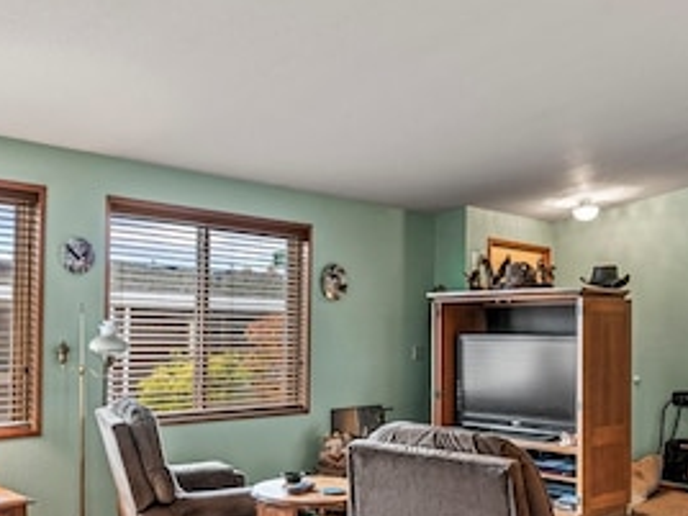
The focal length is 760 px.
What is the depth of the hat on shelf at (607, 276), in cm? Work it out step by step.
Endpoints: (583, 279), (630, 281)
Real size ≈ 32.6 cm
Apparent size = √((630 − 583)² + (281 − 279)²) = 47 px
Depth = focal length × real size / apparent size = 760 × 32.6 / 47 = 527.1 cm
